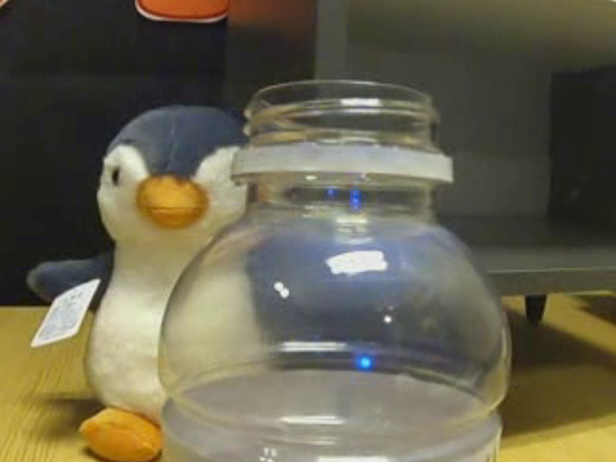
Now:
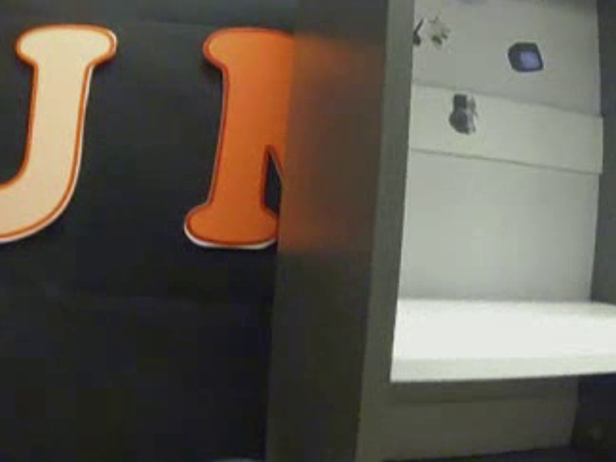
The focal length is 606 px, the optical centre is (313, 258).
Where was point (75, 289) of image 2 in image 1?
[20, 75]
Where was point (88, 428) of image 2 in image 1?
[27, 229]
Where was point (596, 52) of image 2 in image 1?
out of view
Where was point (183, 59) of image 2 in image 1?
out of view
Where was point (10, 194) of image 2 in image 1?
out of view
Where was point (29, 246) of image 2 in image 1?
out of view
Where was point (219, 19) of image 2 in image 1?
out of view
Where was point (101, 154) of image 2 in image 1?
out of view
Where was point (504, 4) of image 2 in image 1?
out of view
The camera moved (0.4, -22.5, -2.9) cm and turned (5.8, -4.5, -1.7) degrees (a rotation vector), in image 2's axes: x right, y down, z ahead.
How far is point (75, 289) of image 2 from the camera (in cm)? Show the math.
Same point in image 1: (20, 75)
Lens distortion: too large to triangulate
Estimated depth ≈ 68.5 cm
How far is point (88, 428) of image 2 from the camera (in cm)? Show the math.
Same point in image 1: (27, 229)
Lens distortion: too large to triangulate
Estimated depth ≈ 70.5 cm
